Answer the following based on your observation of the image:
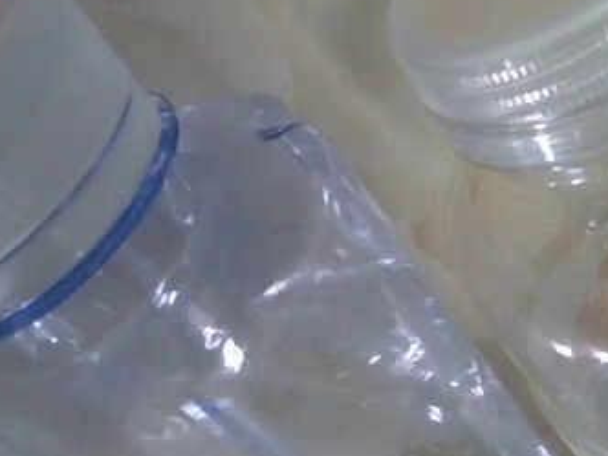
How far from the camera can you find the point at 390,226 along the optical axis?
5.44 inches

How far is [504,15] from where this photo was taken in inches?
3.42

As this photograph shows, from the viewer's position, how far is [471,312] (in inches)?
6.23

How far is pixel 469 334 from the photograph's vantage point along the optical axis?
0.161 metres

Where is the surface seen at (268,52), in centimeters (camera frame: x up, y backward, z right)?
(2.7, -11.2, -0.6)

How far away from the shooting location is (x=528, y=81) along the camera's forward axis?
8.9cm

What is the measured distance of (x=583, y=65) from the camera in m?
0.087

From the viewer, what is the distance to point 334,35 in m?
0.117

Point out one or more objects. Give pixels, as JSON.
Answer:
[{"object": "crushed bottle", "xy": [238, 400]}]

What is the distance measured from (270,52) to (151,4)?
0.068 feet

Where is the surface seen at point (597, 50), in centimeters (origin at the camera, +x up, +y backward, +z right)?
(2.0, -8.6, 3.3)

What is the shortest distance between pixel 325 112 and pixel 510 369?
0.275ft

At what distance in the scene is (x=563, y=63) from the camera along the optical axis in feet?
0.285
